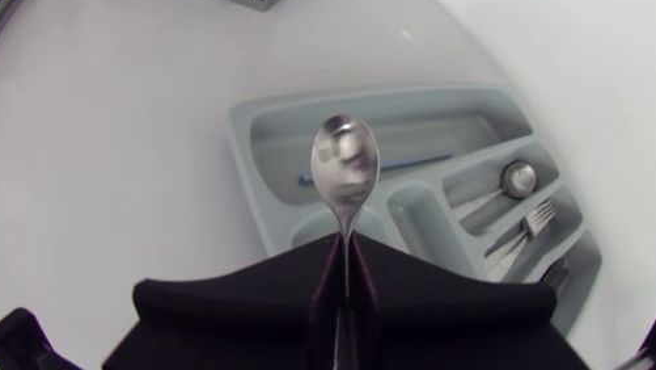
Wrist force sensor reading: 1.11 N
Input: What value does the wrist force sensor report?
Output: The wrist force sensor reports 1.11 N.
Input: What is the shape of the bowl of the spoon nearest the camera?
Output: The bowl of the spoon is oval.
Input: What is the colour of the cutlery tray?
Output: Pale grey-green
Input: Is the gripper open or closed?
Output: The gripper is closed around the handle of a spoon.
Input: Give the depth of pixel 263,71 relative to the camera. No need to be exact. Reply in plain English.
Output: Maybe 26 cm.
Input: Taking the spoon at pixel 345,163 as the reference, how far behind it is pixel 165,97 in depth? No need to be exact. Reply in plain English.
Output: About 10 cm.
